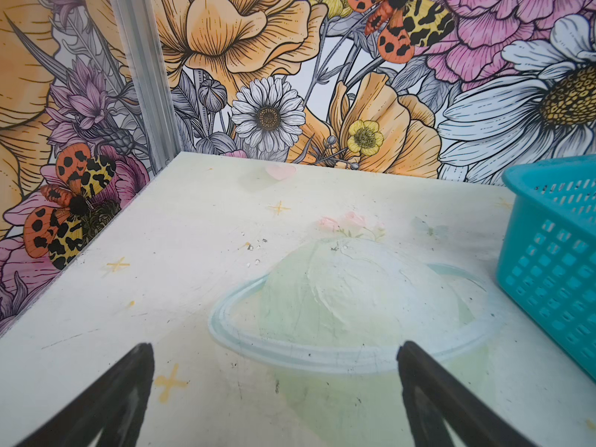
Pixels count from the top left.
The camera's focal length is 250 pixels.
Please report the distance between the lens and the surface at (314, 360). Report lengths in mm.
~205 mm
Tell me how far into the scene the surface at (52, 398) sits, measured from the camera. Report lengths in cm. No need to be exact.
~17 cm
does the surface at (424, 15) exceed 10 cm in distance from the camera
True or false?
True
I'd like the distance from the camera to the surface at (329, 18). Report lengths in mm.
~341 mm
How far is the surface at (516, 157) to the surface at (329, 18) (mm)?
~360 mm
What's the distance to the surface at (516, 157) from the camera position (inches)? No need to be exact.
~17 in
